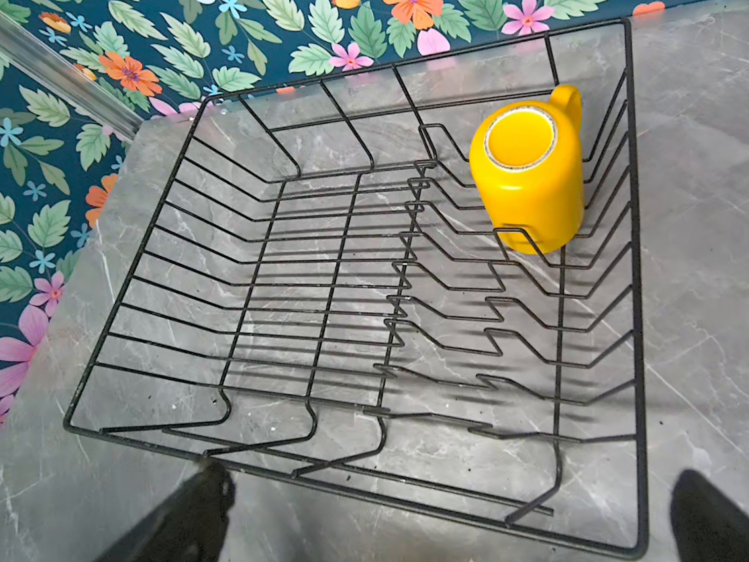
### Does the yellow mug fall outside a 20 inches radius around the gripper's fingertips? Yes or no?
no

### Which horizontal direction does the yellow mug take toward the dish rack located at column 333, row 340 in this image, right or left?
left

